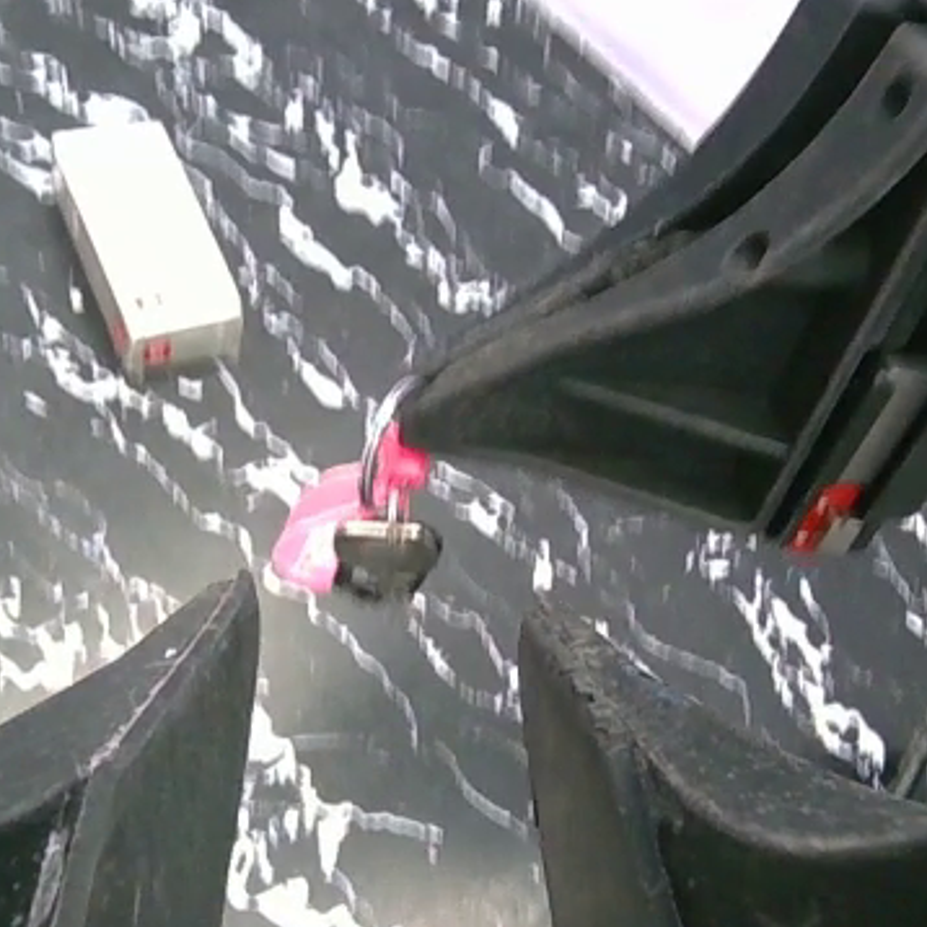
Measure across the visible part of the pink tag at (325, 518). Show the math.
Actual size: about 3.1 cm
Opposite edges: (296, 583), (350, 465)
Size in the image = sqrt((350 - 296)^2 + (583 - 465)^2) = 130 px
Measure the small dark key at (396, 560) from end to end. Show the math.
Actual size: about 2.3 cm
Opposite edges: (337, 560), (436, 560)
Size in the image = 436 - 337 = 99 px
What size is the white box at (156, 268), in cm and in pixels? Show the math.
Actual size: about 12.1 cm
Opposite edges: (101, 127), (194, 363)
Size in the image = sqrt((194 - 101)^2 + (363 - 127)^2) = 254 px
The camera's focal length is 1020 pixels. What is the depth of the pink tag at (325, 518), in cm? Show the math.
Distance = focal length * actual size / size in the image = 1020 * 3.1 / 130 = 24.3 cm
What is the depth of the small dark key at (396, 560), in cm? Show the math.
Distance = focal length * actual size / size in the image = 1020 * 2.3 / 99 = 23.7 cm
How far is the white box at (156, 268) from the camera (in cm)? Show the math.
Distance = focal length * actual size / size in the image = 1020 * 12.1 / 254 = 48.6 cm
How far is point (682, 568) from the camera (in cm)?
51.7
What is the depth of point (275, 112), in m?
0.56
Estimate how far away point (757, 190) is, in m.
0.20
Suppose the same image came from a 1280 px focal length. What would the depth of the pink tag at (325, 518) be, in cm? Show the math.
Distance = focal length * actual size / size in the image = 1280 * 3.1 / 130 = 30.5 cm
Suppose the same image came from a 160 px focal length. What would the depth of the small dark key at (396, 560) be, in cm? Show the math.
Distance = focal length * actual size / size in the image = 160 * 2.3 / 99 = 3.7 cm
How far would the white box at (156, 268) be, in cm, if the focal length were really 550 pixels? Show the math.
Distance = focal length * actual size / size in the image = 550 * 12.1 / 254 = 26.2 cm
